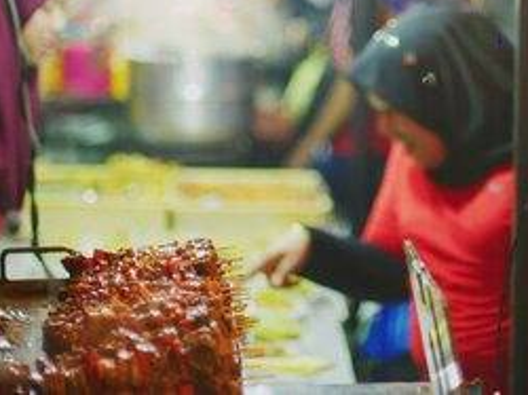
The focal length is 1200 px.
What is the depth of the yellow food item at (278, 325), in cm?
527.3
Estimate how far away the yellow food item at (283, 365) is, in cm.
476.2
